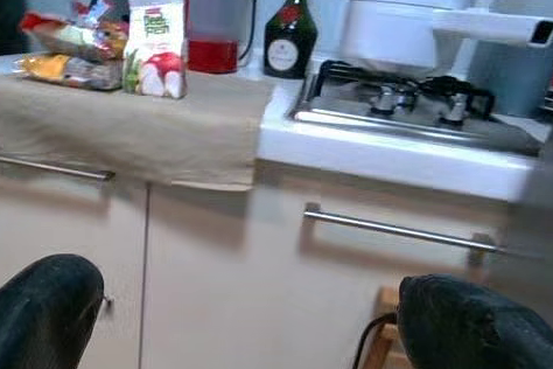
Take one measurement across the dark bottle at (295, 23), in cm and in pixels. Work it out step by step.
True size ≈ 9.0 cm
Edge pixels: (268, 22), (316, 24)
Size in pixels = √((316 − 268)² + (24 − 22)²) = 48 px
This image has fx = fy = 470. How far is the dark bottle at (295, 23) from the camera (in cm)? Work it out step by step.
Distance from the camera = focal length × true size ÷ size in pixels = 470 × 9.0 ÷ 48 = 88.1 cm
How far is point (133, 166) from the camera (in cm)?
54.9
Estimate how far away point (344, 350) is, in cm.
59.2
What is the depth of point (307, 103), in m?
0.553
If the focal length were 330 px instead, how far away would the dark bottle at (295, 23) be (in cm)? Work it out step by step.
Distance from the camera = focal length × true size ÷ size in pixels = 330 × 9.0 ÷ 48 = 61.9 cm
